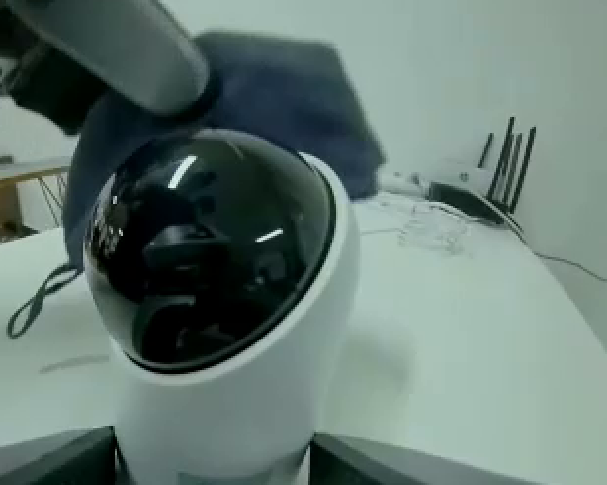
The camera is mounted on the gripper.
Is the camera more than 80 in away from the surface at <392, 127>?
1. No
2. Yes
1. No
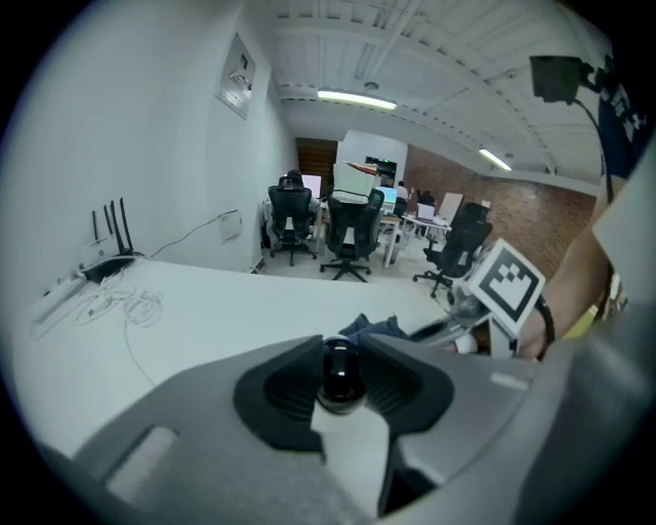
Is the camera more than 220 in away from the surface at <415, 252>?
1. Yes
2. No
2. No
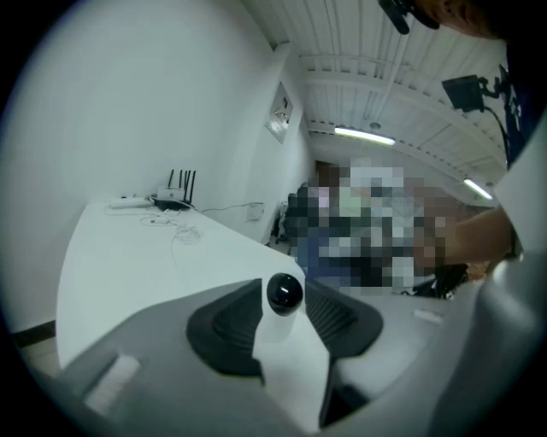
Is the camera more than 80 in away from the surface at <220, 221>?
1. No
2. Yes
1. No
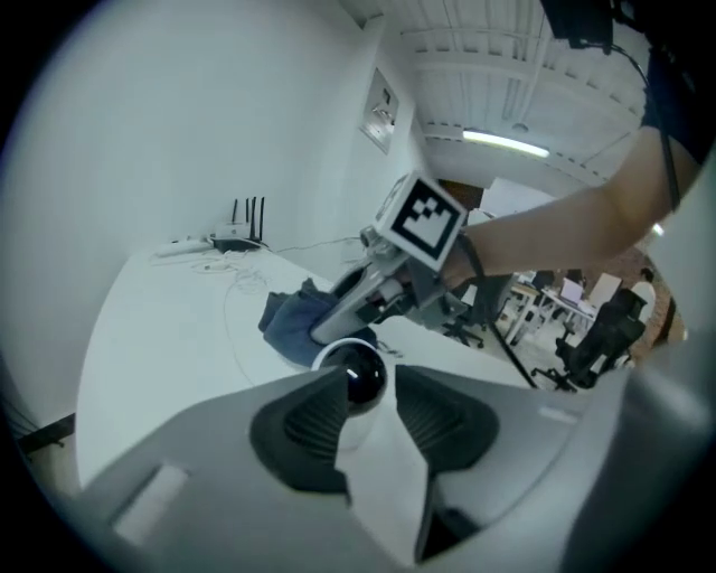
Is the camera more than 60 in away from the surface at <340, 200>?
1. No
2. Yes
1. No
